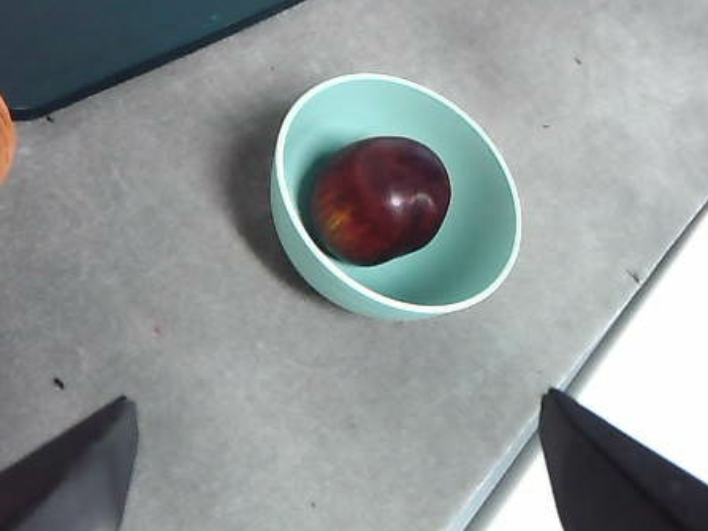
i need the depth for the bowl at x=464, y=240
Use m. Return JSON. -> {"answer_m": 0.355}
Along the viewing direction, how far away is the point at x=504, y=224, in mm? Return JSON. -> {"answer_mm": 343}
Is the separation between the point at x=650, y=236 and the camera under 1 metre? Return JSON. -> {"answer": true}
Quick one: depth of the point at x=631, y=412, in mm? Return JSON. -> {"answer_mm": 384}
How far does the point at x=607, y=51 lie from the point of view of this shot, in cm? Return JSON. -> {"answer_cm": 51.3}
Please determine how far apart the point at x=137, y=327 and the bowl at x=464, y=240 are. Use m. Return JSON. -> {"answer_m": 0.160}
